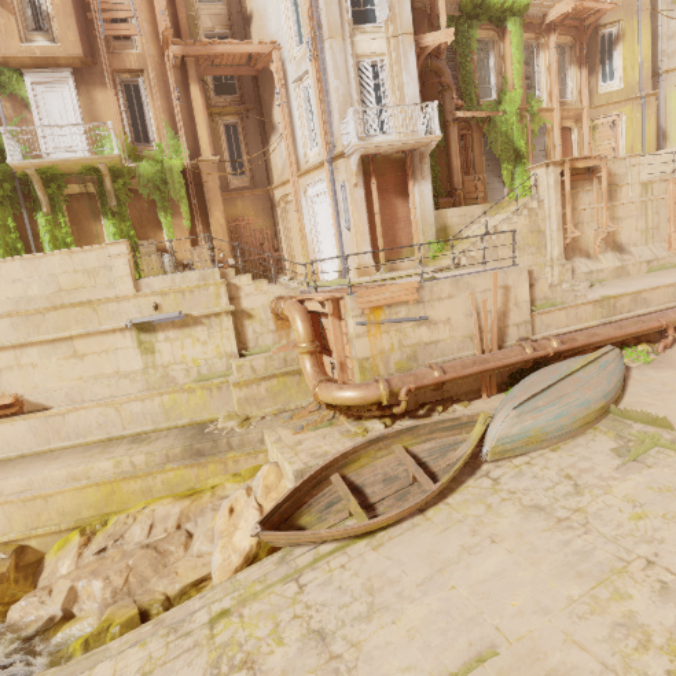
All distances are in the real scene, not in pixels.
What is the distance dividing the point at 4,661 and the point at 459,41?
1041 inches

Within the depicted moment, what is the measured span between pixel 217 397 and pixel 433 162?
45.2 feet

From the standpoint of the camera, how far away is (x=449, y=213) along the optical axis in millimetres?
17939

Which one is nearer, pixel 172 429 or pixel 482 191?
pixel 172 429

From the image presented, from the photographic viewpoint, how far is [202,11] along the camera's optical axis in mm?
19225

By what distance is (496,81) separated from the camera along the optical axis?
2192cm

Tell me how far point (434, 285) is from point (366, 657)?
8190 mm

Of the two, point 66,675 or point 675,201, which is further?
point 675,201

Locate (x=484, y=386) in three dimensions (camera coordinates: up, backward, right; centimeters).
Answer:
(-131, -1211, 384)

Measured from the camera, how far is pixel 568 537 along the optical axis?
7.40 m

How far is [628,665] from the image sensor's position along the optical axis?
17.6ft

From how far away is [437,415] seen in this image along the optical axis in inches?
450

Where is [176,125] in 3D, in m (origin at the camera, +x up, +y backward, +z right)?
(8.69, -17.59, -6.66)

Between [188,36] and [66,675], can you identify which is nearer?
[66,675]

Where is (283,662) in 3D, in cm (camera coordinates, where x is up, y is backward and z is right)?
(-486, -646, -83)

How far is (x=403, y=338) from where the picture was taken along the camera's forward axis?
11.4 m

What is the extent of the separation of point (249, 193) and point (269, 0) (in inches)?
297

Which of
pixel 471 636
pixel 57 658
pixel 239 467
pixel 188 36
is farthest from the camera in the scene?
pixel 188 36

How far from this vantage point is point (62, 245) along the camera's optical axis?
16.1 metres

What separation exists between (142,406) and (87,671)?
6.81m

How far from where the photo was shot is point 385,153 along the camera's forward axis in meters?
16.6

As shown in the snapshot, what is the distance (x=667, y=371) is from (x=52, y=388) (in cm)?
1689

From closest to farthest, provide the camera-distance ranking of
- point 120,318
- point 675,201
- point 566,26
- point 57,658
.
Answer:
point 57,658
point 120,318
point 675,201
point 566,26
